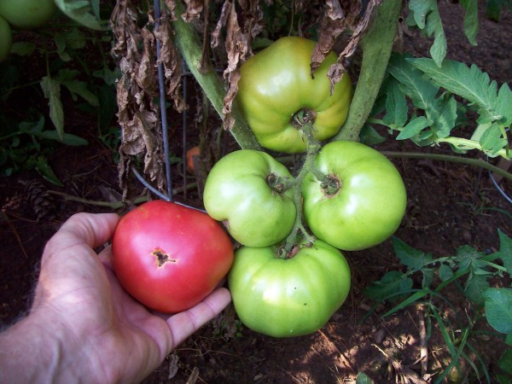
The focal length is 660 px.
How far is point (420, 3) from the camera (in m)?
0.459
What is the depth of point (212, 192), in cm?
49.9
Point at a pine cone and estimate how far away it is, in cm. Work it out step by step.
Pixel: (40, 200)
Opposite edges: (30, 182), (50, 220)
Apparent span = √((50 - 30)² + (220 - 182)²) = 43 px
Real span ≈ 5.4 cm
Distance from the camera = focal length · real span / apparent span = 660 · 5.4 / 43 = 82.9 cm
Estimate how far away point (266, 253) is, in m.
0.523
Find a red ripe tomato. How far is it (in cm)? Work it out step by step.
Pixel: (170, 255)
Opposite edges: (112, 245), (230, 266)
Apparent span = √((230 - 112)² + (266 - 245)²) = 120 px
Real span ≈ 9.3 cm
Distance from the camera = focal length · real span / apparent span = 660 · 9.3 / 120 = 51.2 cm
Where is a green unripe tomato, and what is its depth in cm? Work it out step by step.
Pixel: (288, 288)
Opposite edges: (231, 295), (349, 281)
Apparent span = √((349 - 231)² + (295 - 281)²) = 119 px
Real span ≈ 9.2 cm
Distance from the camera = focal length · real span / apparent span = 660 · 9.2 / 119 = 51.0 cm
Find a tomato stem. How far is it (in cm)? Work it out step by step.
Pixel: (296, 187)
Opposite edges: (289, 253), (311, 120)
Apparent span = √((311 - 289)² + (253 - 120)²) = 135 px
Real span ≈ 10.6 cm
Distance from the camera = focal length · real span / apparent span = 660 · 10.6 / 135 = 51.8 cm
